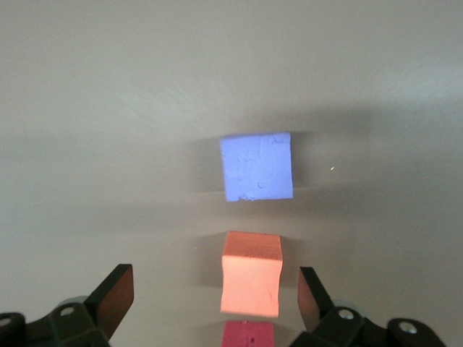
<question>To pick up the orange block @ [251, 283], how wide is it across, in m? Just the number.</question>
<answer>0.056</answer>
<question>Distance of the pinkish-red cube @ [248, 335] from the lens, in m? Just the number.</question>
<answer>0.331</answer>
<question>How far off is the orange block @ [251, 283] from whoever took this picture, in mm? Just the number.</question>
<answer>274</answer>
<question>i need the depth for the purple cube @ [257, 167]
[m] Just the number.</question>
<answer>0.247</answer>
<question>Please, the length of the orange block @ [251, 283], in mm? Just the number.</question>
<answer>84</answer>
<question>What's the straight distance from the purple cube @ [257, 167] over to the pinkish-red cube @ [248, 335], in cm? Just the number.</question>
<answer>21.4</answer>
